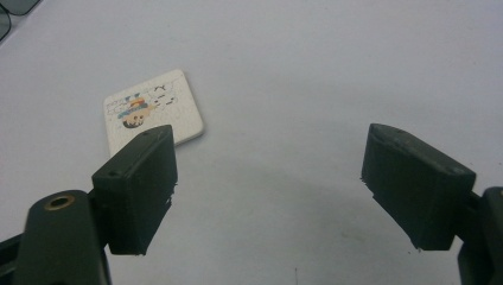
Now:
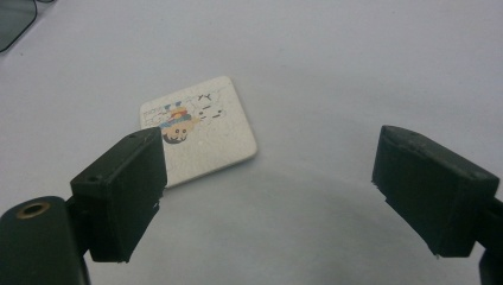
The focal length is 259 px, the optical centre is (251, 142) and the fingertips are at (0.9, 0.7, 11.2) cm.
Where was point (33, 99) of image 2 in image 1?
[8, 100]
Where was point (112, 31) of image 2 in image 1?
[80, 38]
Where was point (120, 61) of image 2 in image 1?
[87, 63]
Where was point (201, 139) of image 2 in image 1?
[155, 122]
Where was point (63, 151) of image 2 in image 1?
[35, 143]
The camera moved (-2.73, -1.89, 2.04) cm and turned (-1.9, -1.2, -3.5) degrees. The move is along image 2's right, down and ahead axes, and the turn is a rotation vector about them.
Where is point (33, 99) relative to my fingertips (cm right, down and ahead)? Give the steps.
In image 1: (8, 100)
Lens distortion: small
With the camera's turn undone = (8, 100) rotated by (1.9, 1.2, 3.5) degrees = (20, 78)
Shift in y = 78 - 99 = -21 px
Pixels from centre = 78 - 142 = -64 px
Depth = (focal length * move down - pixels from centre * move ahead) / shift = (259 * (-1.89) - (-64) * 2.04) / (-21) = (-489.51 - (-130.56)) / (-21) = -358.95 / (-21) = 17.1 cm
Right of the camera = (x - centre x) * depth / focal length = (33 - 251) * 17.1 / 259 = -14.4 cm
Down from the camera = (y - centre y) * depth / focal length = (99 - 142) * 17.1 / 259 = -2.8 cm
Offset = (right, down, depth) - fingertips = (-14.4, -2.8, 17.1) - (0.9, 0.7, 11.2) = (-15.3, -3.5, 5.9) cm
Between the fingers? no
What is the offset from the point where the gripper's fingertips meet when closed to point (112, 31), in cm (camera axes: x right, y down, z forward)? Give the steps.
In image 1: (80, 38)
Lens distortion: small
With the camera's turn undone = (80, 38) rotated by (1.9, 1.2, 3.5) degrees = (92, 19)
Shift in x = 92 - 112 = -20 px
Pixels from centre = 92 - 251 = -159 px
Depth = (focal length * move right - pixels from centre * move ahead) / shift = (259 * (-2.73) - (-159) * 2.04) / (-20) = (-707.07 - (-324.36)) / (-20) = -382.71 / (-20) = 19.1 cm
Right of the camera ~ -10.4 cm
Down from the camera ~ -8.3 cm
Offset = (right, down, depth) - fingertips = (-10.4, -8.3, 19.1) - (0.9, 0.7, 11.2) = (-11.3, -9.0, 7.9) cm
Between the fingers? no
